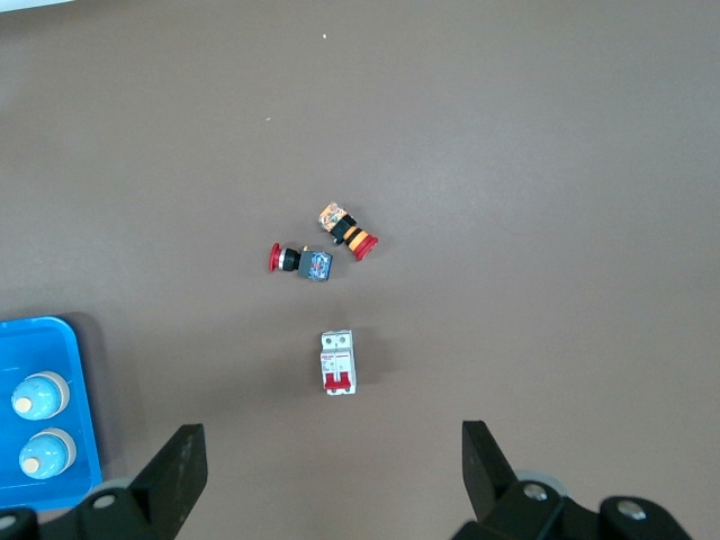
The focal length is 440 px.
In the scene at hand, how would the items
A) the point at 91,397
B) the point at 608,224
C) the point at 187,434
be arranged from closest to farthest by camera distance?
the point at 187,434
the point at 608,224
the point at 91,397

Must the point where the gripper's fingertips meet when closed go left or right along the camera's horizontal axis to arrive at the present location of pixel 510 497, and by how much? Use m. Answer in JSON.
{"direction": "right", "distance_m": 0.046}

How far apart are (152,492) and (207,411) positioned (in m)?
0.53

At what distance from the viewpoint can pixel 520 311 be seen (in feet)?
1.89

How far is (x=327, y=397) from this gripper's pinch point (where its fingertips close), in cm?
44.5

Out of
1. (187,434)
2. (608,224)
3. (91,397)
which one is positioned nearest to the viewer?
(187,434)

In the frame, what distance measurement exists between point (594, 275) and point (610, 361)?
11.9 cm

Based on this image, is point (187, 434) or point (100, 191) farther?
point (100, 191)

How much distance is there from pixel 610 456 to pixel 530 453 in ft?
0.35

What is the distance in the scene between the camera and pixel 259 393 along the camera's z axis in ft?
1.96

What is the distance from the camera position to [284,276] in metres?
0.58

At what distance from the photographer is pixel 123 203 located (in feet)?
1.91

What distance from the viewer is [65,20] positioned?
0.57 metres

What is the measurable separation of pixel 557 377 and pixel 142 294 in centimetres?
57.3

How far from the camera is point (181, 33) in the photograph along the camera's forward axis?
562 millimetres

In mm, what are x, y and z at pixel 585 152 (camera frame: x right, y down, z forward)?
(287, -153, 556)

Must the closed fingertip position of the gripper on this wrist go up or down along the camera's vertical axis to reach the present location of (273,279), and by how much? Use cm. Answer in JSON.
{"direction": "up", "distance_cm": 4.9}

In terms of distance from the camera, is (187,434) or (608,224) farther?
(608,224)

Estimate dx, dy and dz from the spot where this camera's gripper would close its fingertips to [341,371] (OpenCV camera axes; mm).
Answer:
(-14, 61, 360)

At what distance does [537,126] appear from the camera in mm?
555

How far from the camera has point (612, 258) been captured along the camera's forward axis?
1.854 feet

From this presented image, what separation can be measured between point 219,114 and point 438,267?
13.78 inches

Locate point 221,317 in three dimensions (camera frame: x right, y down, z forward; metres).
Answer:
(-0.192, 0.063, 0.590)

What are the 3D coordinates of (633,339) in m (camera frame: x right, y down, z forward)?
(0.360, 0.089, 0.572)

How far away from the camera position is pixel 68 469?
1.997 ft

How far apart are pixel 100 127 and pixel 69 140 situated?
0.154 feet

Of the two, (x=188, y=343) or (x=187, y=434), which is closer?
(x=187, y=434)
